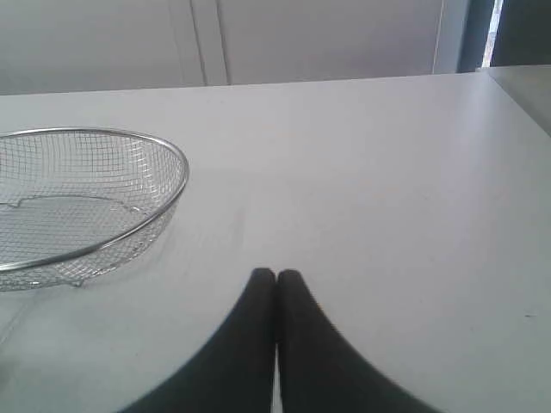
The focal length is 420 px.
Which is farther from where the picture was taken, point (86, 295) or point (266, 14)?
point (266, 14)

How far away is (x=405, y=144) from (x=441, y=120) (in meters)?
0.081

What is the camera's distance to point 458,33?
3.454 feet

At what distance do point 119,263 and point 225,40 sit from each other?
0.867 meters

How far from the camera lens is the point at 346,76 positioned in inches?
44.17

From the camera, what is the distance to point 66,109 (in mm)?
686

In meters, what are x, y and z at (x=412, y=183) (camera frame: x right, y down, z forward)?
(0.143, -0.005, 0.442)

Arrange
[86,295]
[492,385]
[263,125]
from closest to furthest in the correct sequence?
[492,385]
[86,295]
[263,125]

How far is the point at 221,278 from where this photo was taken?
350 millimetres

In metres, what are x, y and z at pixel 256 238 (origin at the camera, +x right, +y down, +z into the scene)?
(-0.017, 0.046, 0.389)

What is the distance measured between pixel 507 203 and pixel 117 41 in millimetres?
1019

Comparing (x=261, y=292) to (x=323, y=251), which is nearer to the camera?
(x=261, y=292)

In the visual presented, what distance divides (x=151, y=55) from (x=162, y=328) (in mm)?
964

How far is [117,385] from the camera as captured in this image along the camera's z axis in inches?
10.94

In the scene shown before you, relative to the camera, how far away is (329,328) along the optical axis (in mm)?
86

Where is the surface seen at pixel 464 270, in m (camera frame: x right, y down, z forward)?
(0.150, 0.065, 0.339)

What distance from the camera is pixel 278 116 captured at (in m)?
0.605

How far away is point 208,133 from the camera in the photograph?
0.576 m

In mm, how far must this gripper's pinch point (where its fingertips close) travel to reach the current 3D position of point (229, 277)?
237

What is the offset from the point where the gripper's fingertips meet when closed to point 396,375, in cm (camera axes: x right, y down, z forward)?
(7.7, 8.6, 14.9)

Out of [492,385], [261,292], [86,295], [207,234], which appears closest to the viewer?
[261,292]

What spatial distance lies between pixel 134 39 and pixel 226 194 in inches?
32.33

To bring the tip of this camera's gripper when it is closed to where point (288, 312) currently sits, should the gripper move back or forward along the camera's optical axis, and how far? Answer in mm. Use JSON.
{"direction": "back", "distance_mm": 29}

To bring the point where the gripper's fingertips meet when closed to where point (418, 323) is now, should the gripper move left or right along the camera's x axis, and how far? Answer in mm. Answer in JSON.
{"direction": "right", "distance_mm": 101}

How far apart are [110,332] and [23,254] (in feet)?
0.480

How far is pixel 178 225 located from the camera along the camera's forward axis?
41.3 cm

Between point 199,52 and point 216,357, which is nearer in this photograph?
point 216,357
